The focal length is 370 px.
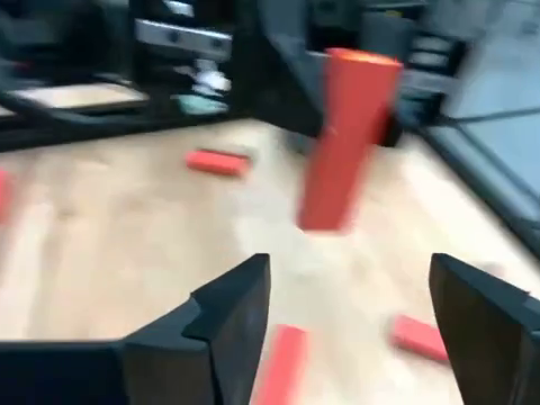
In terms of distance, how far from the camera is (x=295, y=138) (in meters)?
0.51

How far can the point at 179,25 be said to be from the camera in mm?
178

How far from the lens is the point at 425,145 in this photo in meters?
0.53

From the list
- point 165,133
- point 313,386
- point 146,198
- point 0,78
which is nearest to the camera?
point 313,386

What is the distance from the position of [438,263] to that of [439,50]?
0.16m

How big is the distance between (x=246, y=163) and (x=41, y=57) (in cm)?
258.1

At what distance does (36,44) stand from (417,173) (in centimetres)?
270.7

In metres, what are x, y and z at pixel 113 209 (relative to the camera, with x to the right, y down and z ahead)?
(-0.184, 0.009, 0.449)

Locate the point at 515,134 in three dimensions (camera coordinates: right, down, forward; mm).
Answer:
(1462, -407, 2016)

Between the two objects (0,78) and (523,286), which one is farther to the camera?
(0,78)

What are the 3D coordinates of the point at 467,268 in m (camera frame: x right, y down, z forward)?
(0.050, 0.017, 0.086)

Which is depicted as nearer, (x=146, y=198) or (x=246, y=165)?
(x=146, y=198)

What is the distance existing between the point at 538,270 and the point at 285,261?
270 millimetres

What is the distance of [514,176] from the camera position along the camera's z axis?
174.6 centimetres

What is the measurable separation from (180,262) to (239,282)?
0.32 meters

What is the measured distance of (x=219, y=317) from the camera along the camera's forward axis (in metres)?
0.07

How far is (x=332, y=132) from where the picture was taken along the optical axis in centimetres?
12.9

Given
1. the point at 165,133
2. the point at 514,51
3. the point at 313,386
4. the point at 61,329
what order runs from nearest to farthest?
the point at 313,386, the point at 61,329, the point at 165,133, the point at 514,51

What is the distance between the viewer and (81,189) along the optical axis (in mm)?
478

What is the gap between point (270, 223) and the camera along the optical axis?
424 millimetres

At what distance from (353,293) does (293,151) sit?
0.24 meters

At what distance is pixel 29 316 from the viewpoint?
1.152ft

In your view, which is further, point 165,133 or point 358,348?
point 165,133
